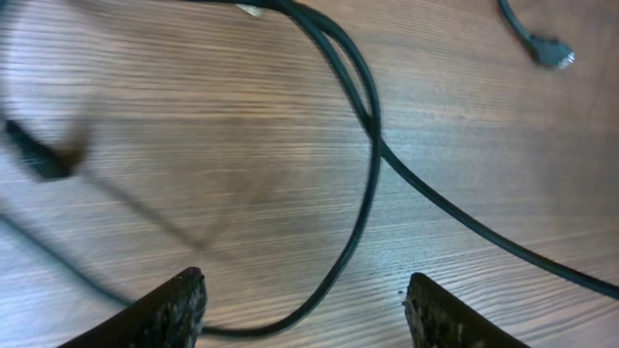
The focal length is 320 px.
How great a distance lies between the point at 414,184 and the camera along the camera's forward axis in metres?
0.252

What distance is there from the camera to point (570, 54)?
0.918ft

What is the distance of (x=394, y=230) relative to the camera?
0.835 feet

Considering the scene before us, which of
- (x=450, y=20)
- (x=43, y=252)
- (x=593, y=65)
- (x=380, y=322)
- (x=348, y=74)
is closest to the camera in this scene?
(x=43, y=252)

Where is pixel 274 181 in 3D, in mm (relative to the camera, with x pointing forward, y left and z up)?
(205, 24, -4)

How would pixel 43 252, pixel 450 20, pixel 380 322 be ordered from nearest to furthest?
pixel 43 252
pixel 450 20
pixel 380 322

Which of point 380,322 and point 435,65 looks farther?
point 380,322

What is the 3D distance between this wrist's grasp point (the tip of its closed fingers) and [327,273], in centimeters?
15.0

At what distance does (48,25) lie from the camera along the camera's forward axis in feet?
0.476

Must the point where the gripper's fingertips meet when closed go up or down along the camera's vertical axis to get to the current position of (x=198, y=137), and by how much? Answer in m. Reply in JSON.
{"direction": "up", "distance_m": 0.055}

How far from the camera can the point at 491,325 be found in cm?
6.3

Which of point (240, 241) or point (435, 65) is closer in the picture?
point (240, 241)

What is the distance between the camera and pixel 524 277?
345 mm

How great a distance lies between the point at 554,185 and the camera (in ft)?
1.075

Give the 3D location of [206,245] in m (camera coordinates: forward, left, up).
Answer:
(0.197, 0.065, -0.044)

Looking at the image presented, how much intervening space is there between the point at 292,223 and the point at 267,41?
118mm

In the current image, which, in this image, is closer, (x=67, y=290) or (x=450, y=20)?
(x=67, y=290)

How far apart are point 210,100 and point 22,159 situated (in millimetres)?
95

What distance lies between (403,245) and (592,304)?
367 mm

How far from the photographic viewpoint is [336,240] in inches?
9.24

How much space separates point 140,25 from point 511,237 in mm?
361

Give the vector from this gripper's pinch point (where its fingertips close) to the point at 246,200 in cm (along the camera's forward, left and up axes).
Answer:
(10.6, 4.0, 1.7)

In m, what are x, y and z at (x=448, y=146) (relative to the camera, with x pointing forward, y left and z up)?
(0.257, -0.113, 0.024)

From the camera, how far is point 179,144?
178 mm

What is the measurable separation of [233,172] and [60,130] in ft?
0.293

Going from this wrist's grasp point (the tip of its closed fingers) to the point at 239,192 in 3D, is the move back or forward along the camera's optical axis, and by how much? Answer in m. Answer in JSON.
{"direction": "forward", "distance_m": 0.103}

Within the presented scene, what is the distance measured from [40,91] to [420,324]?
190 millimetres
